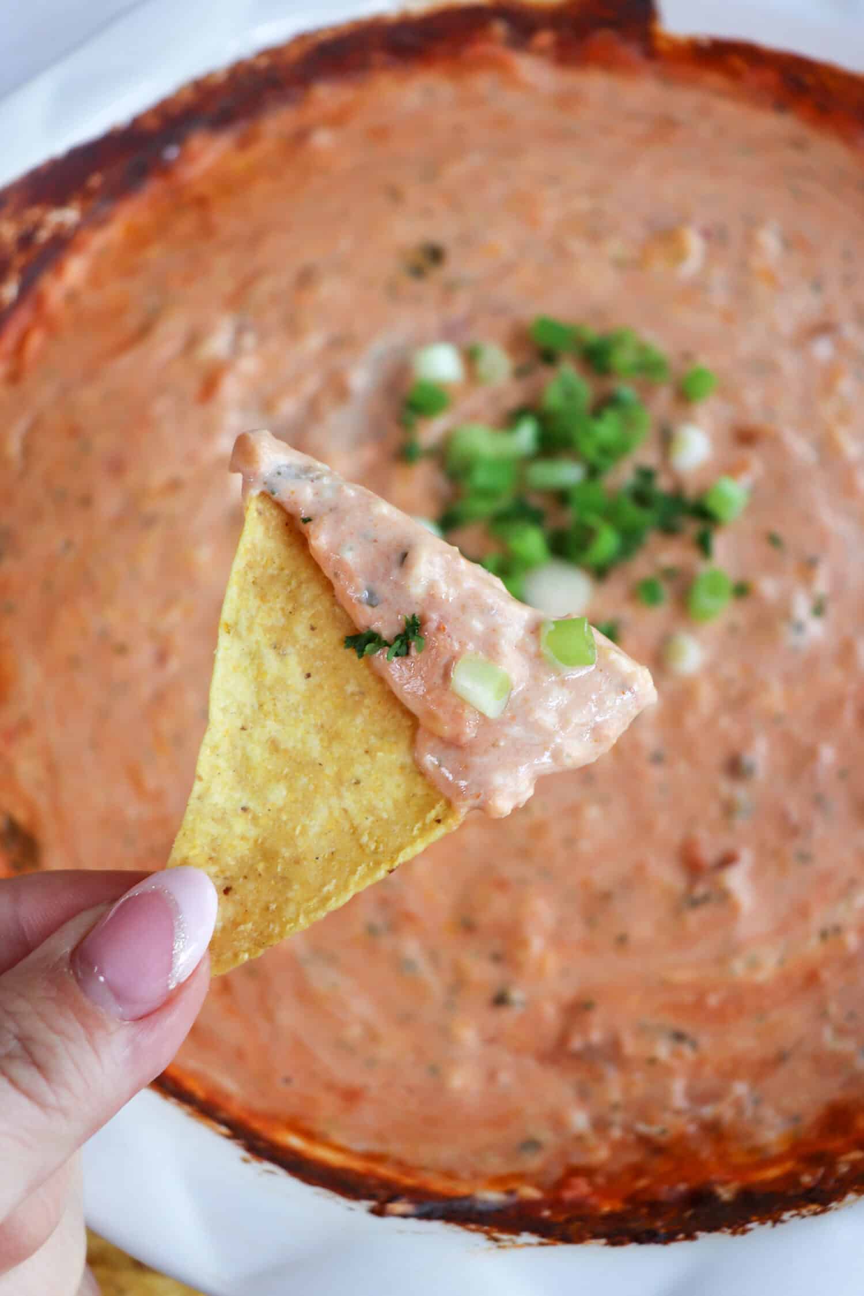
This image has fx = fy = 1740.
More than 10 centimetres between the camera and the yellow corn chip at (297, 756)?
yes

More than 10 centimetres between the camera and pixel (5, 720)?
yes

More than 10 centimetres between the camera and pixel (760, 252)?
yes

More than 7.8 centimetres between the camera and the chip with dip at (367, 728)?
yes

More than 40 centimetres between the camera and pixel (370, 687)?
no

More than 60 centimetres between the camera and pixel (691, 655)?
no

